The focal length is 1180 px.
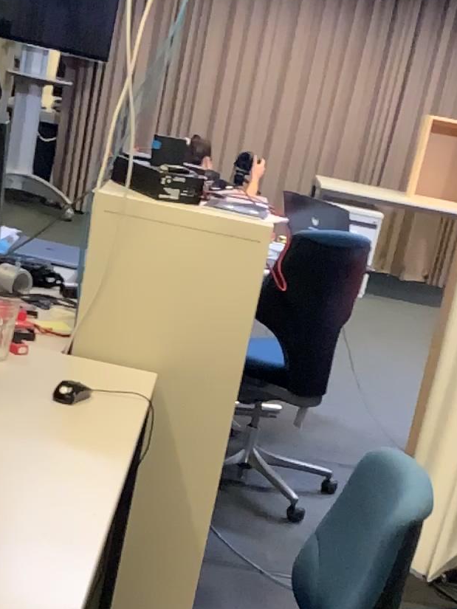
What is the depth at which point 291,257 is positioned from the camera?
3733 millimetres

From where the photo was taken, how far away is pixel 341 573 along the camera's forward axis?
6.31ft

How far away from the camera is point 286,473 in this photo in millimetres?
4509

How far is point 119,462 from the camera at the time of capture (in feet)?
7.05

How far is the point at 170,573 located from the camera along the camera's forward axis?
9.71 ft

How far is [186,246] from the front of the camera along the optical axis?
2748mm

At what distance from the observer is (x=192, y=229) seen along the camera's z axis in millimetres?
2747

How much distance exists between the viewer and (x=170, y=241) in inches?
108
